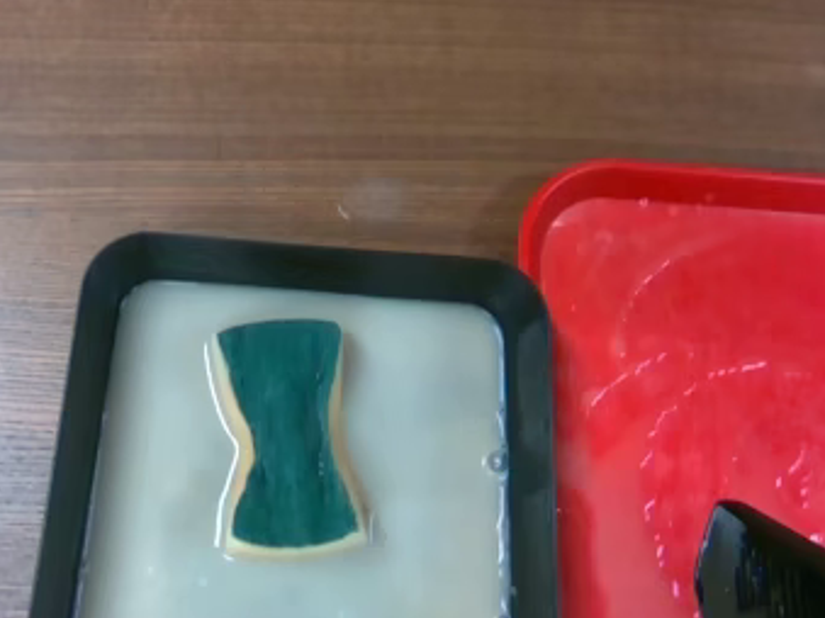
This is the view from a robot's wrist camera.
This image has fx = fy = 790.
Of the two candidates, the sponge at (x=290, y=517) and the red tray at (x=821, y=324), the one nearest the TCP is the sponge.
